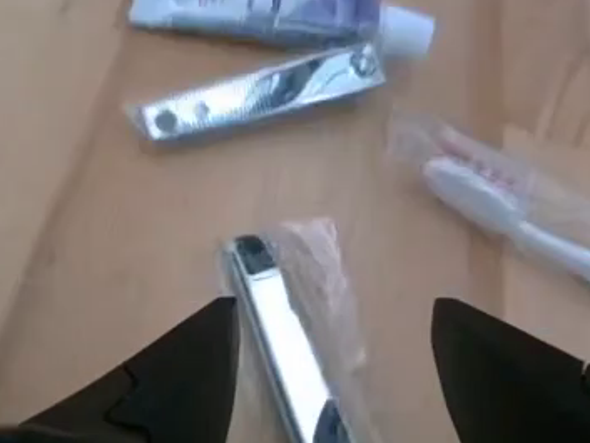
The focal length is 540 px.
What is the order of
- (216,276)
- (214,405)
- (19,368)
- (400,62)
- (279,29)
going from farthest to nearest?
(400,62) > (279,29) > (216,276) > (19,368) > (214,405)

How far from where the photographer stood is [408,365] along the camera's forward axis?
15.3cm

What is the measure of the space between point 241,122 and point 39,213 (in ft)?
0.208

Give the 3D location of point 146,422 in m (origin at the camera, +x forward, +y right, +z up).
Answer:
(0.060, -0.017, -0.023)

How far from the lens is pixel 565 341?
0.559 ft

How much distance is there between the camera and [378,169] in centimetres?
17.9

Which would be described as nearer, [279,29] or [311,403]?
[311,403]

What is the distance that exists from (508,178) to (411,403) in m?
0.090

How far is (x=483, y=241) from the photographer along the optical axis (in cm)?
17.8

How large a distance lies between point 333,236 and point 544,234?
7.2cm

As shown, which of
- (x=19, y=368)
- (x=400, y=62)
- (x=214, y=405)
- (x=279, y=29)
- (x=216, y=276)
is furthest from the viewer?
(x=400, y=62)

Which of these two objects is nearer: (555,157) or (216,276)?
(216,276)

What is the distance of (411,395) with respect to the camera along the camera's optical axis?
150mm

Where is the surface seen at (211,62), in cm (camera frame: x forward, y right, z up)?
(17.9, -2.8, 5.2)

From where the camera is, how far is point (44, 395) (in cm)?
12.6

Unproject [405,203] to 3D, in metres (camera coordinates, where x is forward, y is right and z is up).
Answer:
(0.176, 0.036, 0.006)

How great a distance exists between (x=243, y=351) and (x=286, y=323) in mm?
14

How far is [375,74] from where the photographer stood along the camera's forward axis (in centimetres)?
18.0

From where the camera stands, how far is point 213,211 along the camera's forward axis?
157 mm

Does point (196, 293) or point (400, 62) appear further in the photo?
point (400, 62)

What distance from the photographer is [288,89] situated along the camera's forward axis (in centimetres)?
17.3

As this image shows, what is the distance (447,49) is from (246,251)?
122mm

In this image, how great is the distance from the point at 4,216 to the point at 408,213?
4.64 inches
